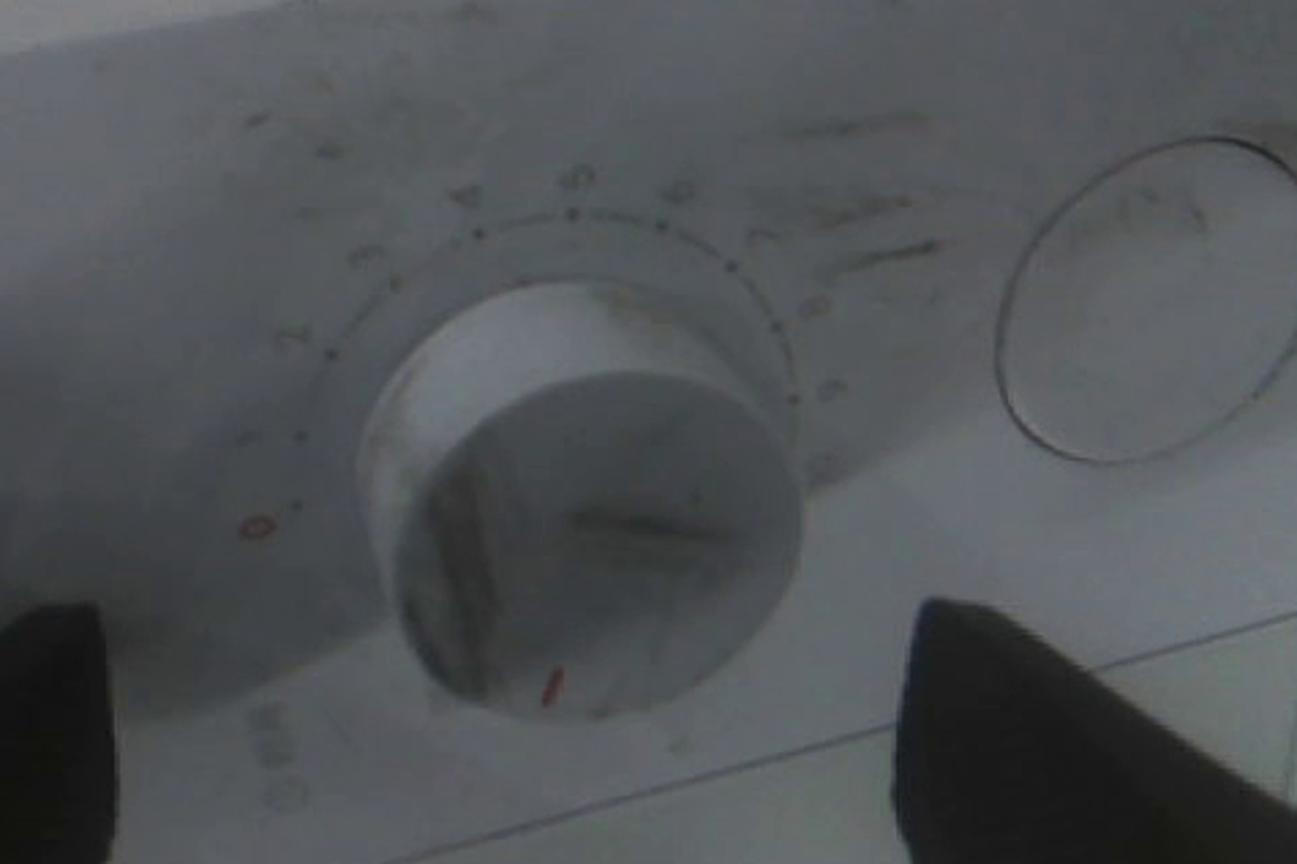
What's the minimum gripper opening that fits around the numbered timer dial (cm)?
Approximately 3.6 cm.

